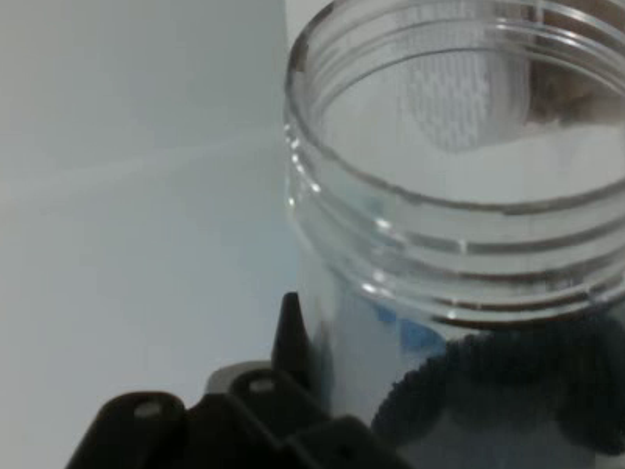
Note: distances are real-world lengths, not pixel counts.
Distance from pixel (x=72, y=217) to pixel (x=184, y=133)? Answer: The distance separating pixel (x=184, y=133) and pixel (x=72, y=217) is roughly 15.0 cm.
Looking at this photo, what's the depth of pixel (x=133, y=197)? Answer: The depth of pixel (x=133, y=197) is 98.7 cm.
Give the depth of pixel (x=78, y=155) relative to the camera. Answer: From the viewpoint of this photo, pixel (x=78, y=155) is 95.4 cm away.
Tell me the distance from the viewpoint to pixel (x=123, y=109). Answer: In camera coordinates, pixel (x=123, y=109) has a depth of 94.3 cm.
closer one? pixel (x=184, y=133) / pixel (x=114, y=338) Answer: In this photo, of pixel (x=184, y=133) and pixel (x=114, y=338), the one closer to the camera is pixel (x=114, y=338).
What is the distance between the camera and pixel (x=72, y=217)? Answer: Pixel (x=72, y=217) has a depth from the camera of 95.4 cm.
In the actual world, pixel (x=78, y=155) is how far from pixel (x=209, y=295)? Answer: Measured point to point, pixel (x=78, y=155) and pixel (x=209, y=295) are 19.8 cm apart.
